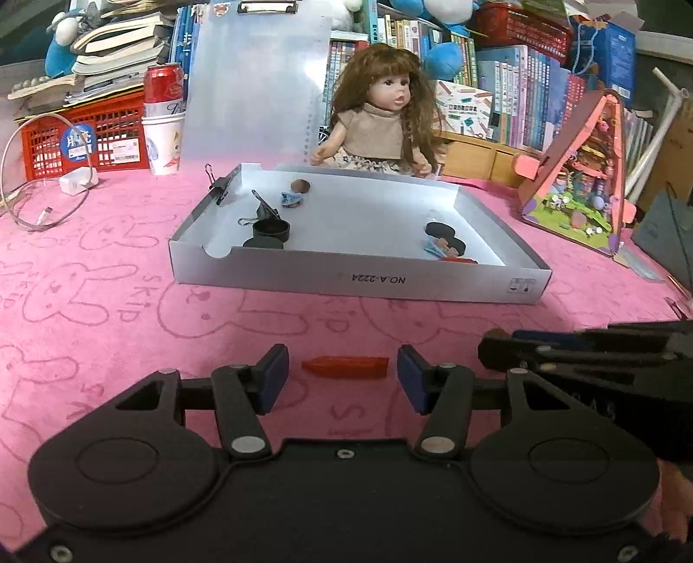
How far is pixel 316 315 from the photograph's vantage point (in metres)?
0.208

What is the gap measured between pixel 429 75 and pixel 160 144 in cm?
47.6

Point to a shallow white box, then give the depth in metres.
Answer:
(360, 282), 0.222 metres

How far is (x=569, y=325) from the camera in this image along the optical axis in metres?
0.228

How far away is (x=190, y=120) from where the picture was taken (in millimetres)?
429

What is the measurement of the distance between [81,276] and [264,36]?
0.443 meters

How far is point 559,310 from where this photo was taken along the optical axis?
24.7 cm

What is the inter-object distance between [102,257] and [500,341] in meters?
0.316

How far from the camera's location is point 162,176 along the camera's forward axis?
433 millimetres

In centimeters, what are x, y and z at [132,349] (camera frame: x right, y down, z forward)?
(-12.7, 4.5, 15.8)

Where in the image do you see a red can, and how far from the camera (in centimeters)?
(163, 89), 36.7 centimeters

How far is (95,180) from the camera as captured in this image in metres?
0.379

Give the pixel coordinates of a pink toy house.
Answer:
[581, 173]

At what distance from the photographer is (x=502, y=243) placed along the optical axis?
1.020ft

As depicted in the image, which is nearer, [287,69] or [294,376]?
[294,376]

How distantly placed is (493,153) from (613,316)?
0.408 meters

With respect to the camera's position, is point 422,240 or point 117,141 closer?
point 422,240

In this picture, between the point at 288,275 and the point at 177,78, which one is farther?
the point at 177,78

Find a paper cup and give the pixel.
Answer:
(165,143)

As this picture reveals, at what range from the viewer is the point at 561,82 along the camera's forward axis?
1.634ft

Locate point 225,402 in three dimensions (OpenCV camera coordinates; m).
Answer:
(-0.031, 0.033, 0.075)

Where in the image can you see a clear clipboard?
[256, 87]

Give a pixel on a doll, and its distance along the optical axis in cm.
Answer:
[381,117], 44.4 cm
